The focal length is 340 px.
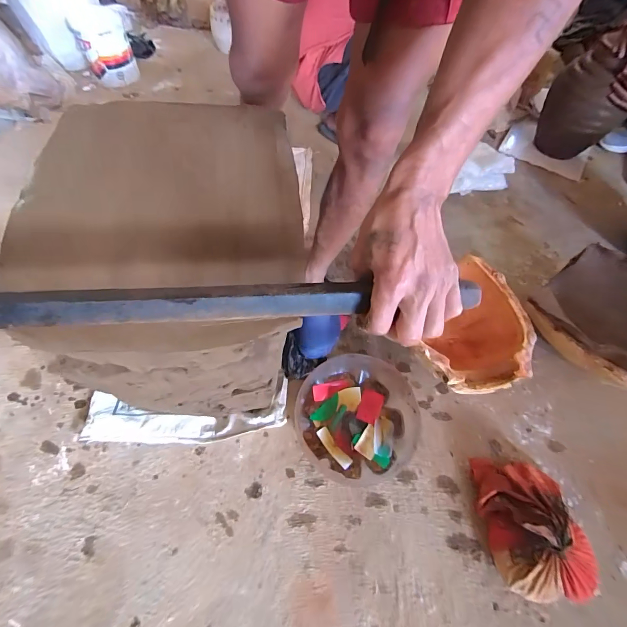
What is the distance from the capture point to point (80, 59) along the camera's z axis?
1379 mm

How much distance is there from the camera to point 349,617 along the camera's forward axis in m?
0.601

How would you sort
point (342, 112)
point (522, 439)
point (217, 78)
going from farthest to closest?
point (217, 78), point (522, 439), point (342, 112)

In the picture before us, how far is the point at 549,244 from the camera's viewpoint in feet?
3.550

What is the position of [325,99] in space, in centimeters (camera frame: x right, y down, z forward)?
(4.0, -69.3, 111.2)

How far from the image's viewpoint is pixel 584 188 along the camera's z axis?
4.227ft

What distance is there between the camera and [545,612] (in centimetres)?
61.4

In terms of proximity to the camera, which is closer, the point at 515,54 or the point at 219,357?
the point at 515,54

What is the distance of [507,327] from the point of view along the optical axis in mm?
782

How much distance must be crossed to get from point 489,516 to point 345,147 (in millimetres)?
722

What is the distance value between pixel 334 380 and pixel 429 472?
0.898 feet

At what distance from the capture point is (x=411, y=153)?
11.25 inches

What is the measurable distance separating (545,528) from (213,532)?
59.7 cm

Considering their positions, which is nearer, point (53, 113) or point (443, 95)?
point (443, 95)

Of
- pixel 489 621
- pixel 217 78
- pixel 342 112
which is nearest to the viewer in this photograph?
pixel 342 112

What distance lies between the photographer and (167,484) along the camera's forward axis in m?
0.697

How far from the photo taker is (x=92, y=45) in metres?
1.240

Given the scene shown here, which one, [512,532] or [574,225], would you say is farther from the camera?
[574,225]

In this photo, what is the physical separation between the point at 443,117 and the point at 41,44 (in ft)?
5.840

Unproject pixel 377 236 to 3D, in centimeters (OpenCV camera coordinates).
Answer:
(5.5, -6.6, 29.2)

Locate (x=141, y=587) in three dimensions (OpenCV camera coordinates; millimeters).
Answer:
(-306, 489, 612)

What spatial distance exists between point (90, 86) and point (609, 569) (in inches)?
84.33

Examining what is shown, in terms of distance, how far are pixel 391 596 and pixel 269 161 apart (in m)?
0.768
